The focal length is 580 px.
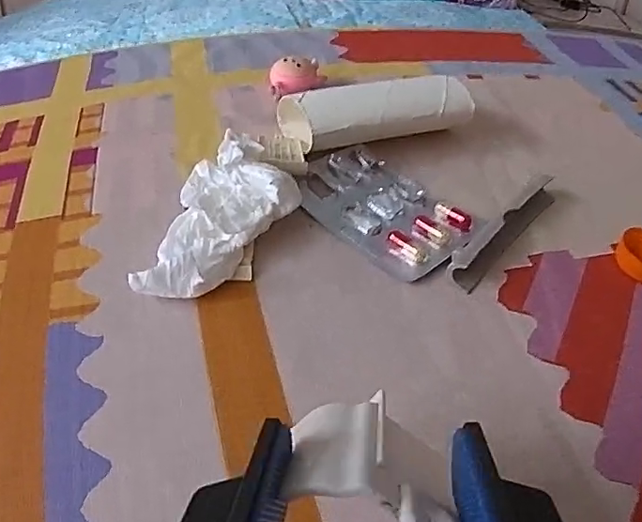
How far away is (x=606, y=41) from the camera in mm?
505

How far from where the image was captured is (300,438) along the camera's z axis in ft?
0.379

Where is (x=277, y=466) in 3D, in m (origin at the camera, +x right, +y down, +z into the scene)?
(-0.008, 0.038, 0.101)

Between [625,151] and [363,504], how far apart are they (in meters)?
0.297

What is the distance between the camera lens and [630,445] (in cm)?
18.3

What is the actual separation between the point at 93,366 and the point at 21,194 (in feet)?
0.428

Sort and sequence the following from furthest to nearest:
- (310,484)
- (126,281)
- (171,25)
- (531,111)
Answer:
(171,25)
(531,111)
(126,281)
(310,484)

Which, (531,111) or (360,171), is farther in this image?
(531,111)

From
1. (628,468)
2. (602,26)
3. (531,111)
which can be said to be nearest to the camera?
(628,468)

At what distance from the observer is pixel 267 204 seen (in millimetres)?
249

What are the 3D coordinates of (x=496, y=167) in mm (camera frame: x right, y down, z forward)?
(98, -54, 312)

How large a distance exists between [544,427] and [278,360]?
0.100 m

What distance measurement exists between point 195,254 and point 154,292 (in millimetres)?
23

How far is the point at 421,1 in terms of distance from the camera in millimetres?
1467

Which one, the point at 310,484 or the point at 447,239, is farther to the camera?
the point at 447,239

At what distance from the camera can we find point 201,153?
0.308m

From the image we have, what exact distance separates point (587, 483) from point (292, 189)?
0.554 ft

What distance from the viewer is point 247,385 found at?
0.659 feet

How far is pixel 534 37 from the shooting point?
19.00 inches

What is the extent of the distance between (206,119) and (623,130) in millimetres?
282

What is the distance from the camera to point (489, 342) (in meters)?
0.219

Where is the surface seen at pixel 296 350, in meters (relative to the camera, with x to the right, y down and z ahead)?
(-0.009, 0.033, 0.214)

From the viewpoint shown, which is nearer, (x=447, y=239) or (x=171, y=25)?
(x=447, y=239)
